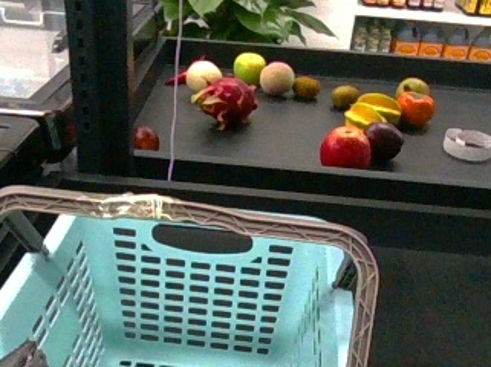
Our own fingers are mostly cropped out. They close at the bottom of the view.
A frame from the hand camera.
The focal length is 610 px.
Determine the axial distance between the fingertips and the handle at (156,207).
The approach depth from the fingertips to the handle at (156,207) is about 11.6 in.
Where does the handle at (156,207) sit laterally compared with the fingertips?
The lateral move that lines the hand up with the handle at (156,207) is 2.3 in to the left.
